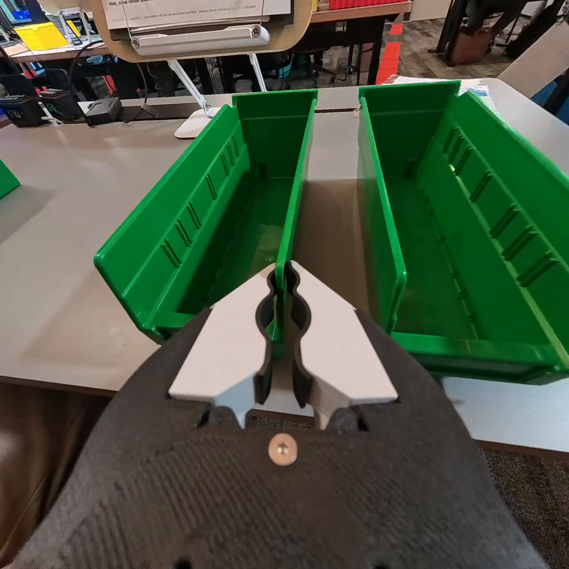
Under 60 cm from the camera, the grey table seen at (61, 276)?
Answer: yep
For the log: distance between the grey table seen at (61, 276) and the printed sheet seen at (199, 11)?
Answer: It's about 41.0 cm.
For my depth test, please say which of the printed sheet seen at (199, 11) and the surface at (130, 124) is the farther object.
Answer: Looks like the surface at (130, 124).
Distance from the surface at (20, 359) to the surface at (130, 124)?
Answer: Looks like 58.0 cm.
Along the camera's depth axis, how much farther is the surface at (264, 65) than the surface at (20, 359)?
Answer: It's 171.0 cm deeper.
